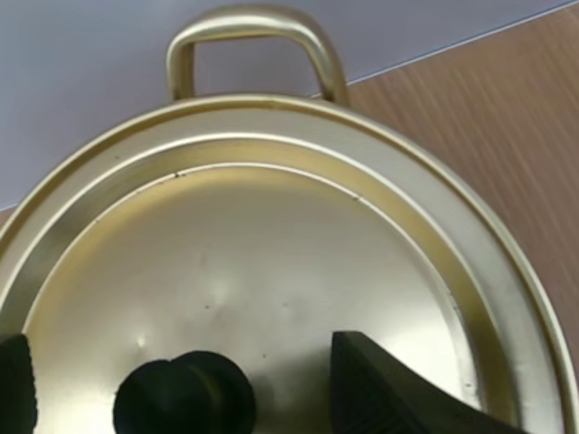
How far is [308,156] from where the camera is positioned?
146mm

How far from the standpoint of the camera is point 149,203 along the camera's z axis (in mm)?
154

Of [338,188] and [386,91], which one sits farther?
[386,91]

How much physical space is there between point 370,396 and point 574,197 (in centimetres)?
14.0

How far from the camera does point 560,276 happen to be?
19.6 centimetres

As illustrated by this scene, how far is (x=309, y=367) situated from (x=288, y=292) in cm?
1.9

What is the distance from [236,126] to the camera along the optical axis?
5.70 inches

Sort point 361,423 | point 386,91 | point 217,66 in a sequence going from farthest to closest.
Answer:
point 386,91 → point 217,66 → point 361,423

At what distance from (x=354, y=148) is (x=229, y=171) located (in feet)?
0.11

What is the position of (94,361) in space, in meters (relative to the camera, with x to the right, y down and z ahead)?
(-0.054, 0.040, 0.144)

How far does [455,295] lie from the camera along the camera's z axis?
0.437 ft

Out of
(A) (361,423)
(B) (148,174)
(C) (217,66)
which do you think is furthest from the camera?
(C) (217,66)

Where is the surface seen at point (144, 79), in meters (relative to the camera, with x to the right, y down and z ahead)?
(-0.052, -0.050, 0.189)

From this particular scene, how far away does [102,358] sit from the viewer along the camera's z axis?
144 millimetres

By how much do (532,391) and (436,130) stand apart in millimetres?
121

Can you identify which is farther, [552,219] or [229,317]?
[552,219]

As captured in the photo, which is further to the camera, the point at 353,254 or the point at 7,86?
the point at 7,86

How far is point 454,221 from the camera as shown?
0.13 metres

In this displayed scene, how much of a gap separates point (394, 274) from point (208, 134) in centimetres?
6.2

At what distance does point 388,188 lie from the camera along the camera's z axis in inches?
5.48

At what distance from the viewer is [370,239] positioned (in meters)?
0.14

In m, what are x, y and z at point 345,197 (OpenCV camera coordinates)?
(0.014, -0.005, 0.145)
